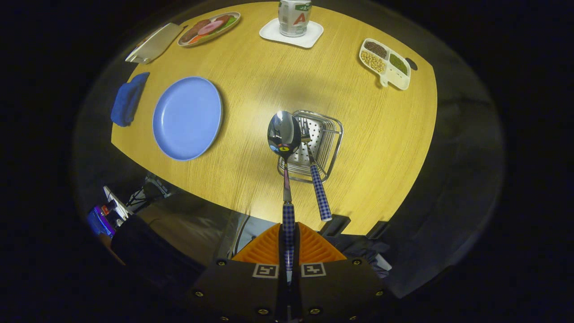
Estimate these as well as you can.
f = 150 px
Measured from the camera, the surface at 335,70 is 0.237 meters away.
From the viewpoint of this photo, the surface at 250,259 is 0.075 meters away.
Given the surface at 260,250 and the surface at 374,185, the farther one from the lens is the surface at 374,185.
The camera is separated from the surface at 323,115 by 0.267 meters.
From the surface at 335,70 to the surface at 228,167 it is 0.335 meters.
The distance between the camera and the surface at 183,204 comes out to 0.380 meters.
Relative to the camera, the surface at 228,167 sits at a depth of 0.295 meters.
